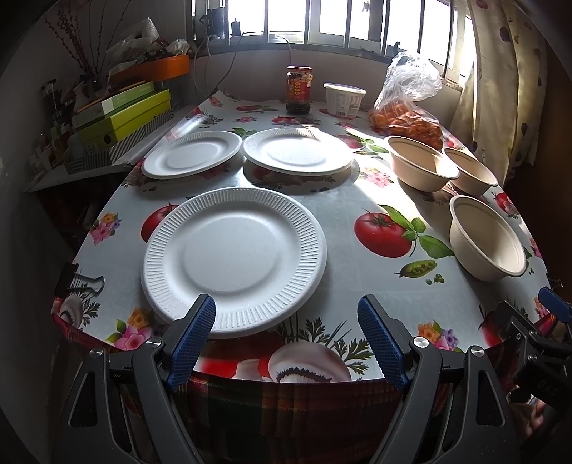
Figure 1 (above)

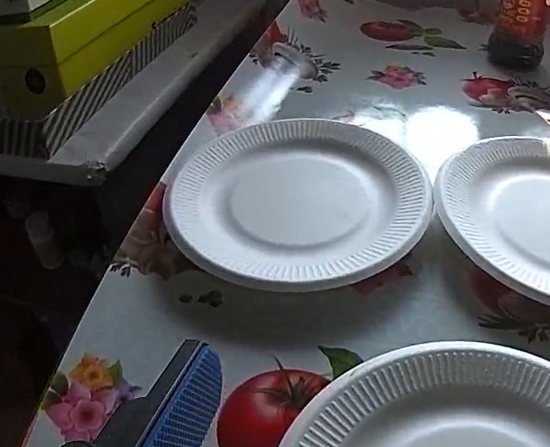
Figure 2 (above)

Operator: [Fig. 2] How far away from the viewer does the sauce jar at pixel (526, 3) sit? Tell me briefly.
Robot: About 46 cm.
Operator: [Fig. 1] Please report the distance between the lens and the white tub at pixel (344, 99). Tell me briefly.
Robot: Somewhere near 48 cm.
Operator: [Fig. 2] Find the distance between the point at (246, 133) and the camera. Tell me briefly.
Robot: I'd say 40 cm.
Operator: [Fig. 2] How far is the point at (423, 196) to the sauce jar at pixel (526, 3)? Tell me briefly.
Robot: Looks like 30 cm.
